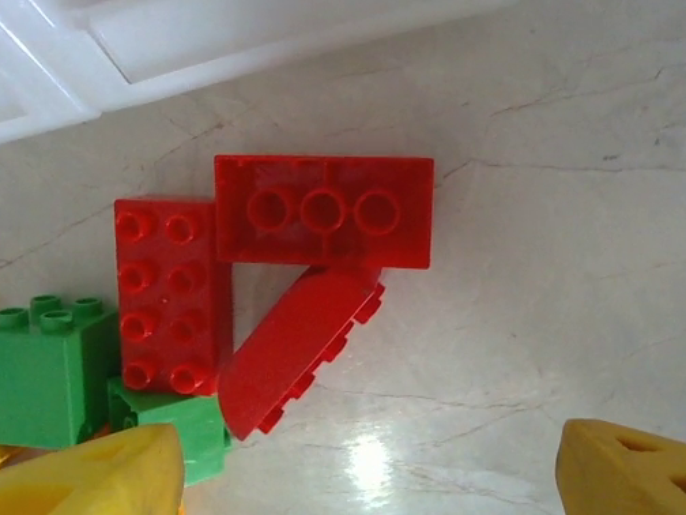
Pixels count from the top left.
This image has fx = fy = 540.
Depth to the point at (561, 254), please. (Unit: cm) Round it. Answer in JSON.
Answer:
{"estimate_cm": 17}
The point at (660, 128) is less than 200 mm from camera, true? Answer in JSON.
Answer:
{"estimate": true}
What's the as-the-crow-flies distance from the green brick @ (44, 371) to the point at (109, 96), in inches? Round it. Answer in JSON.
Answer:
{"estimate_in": 3}
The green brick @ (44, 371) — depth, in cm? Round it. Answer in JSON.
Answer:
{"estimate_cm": 17}
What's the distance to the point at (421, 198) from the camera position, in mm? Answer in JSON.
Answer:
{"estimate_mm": 151}
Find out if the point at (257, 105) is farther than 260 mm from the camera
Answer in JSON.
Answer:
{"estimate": false}
